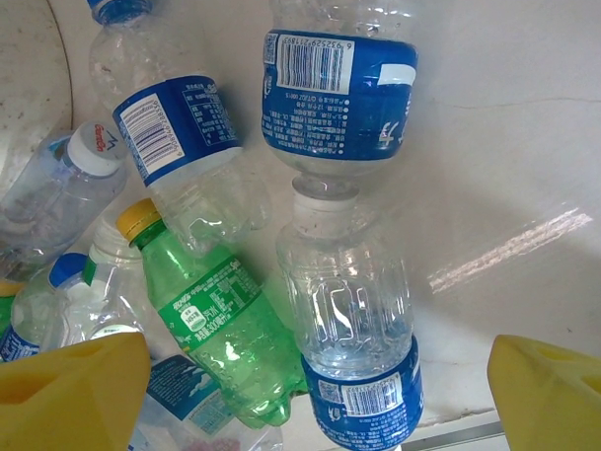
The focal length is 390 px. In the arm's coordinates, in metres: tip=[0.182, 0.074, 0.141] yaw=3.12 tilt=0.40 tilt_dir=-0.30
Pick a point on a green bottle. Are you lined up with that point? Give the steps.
Green bottle: at (221, 323)
Going straight down, the gripper lands at: (411, 198)
Offset right in the image ≈ -0.093 m
Offset up in the image ≈ -0.073 m
Image right, in the arm's axes = (cos(yaw), sin(yaw)) = (cos(3.12), sin(3.12)) = (-1.000, 0.022)
Image up, in the arm's axes = (-sin(yaw), cos(yaw)) = (-0.022, -1.000)
Move = offset right × image right + offset up × image up = -0.093 × (-1.000, 0.022) + (-0.073) × (-0.022, -1.000) = (0.095, 0.071) m
Goal = tip + move = (0.182, 0.074) + (0.095, 0.071) = (0.277, 0.145) m
Length of the move = √(0.095² + 0.071²) = 0.119 m
Lined up (within 0.02 m)? 0.119 ≥ 0.02, so no
